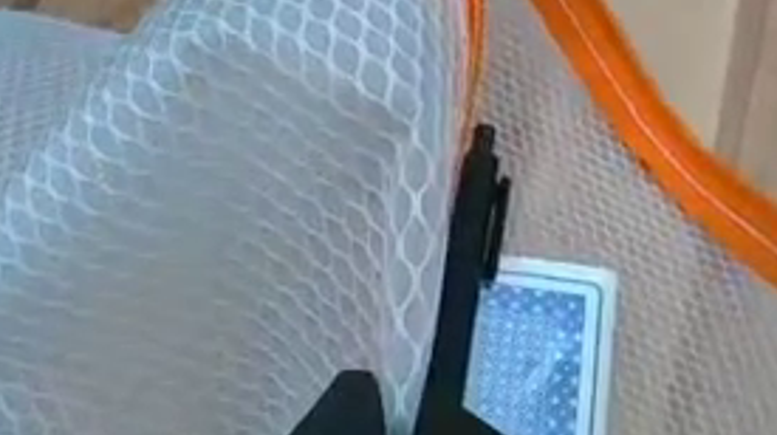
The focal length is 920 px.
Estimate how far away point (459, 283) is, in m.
0.247
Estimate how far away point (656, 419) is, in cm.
23.4
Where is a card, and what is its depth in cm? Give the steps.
Pixel: (541, 368)
Endpoints: (469, 368), (607, 379)
Size in the image = √((607 − 469)² + (379 − 368)²) = 138 px
Physical size ≈ 3.6 cm
Distance = focal length × physical size ÷ size in the image = 920 × 3.6 ÷ 138 = 24.0 cm
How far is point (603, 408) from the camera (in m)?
0.235
